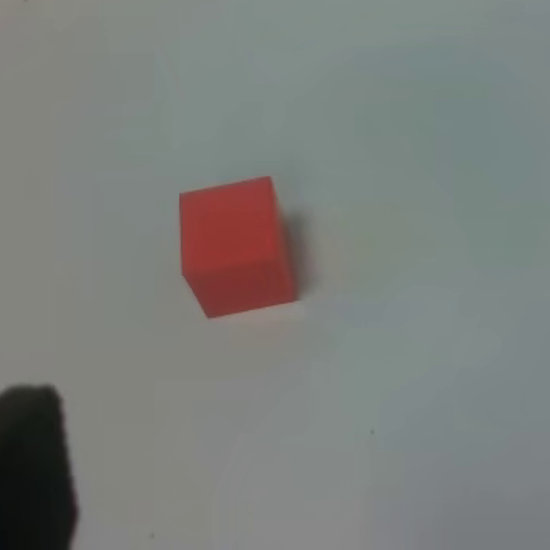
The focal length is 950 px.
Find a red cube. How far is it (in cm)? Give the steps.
Position in the image: (234, 245)
Edge pixels: (222, 186), (247, 310)
Size in pixels = sqrt((247 - 222)^2 + (310 - 186)^2) = 126 px
Actual size: about 5.4 cm
Distance from the camera = focal length * actual size / size in pixels = 950 * 5.4 / 126 = 40.7 cm
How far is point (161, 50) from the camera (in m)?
0.514
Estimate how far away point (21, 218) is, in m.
0.447
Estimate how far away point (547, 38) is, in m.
0.491
